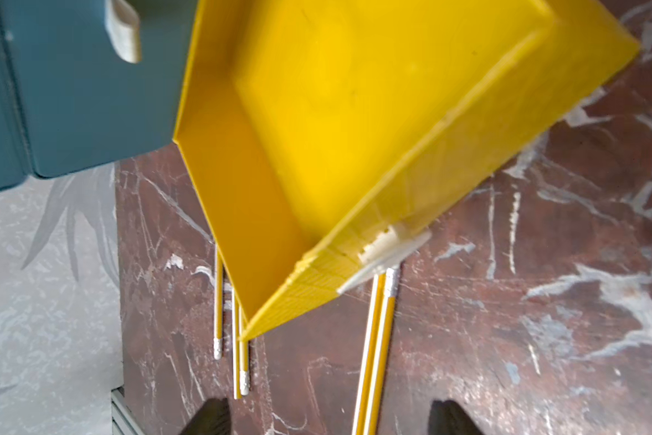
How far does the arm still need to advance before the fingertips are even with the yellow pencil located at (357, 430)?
Looks like 8 cm.
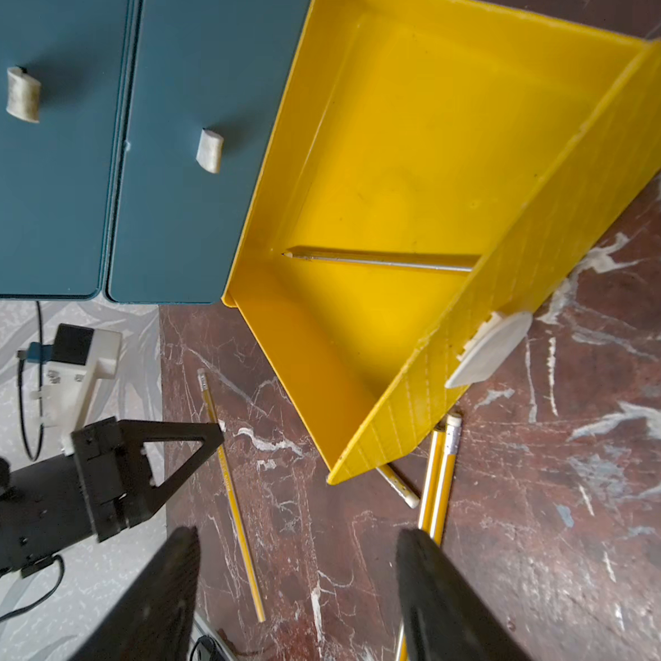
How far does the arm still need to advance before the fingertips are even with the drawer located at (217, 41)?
Looks like 14 cm.
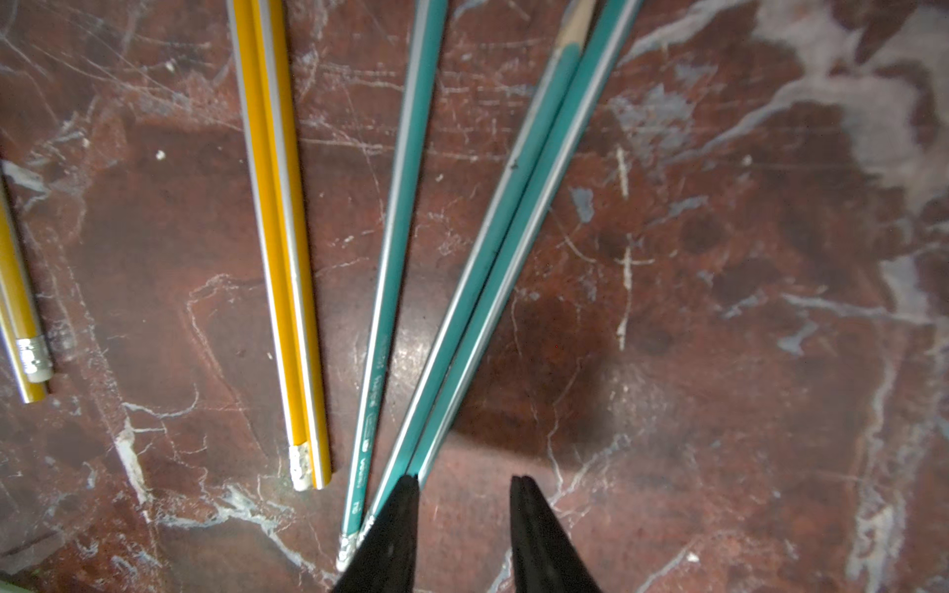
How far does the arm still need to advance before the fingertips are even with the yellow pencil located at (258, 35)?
Looks like 5 cm.
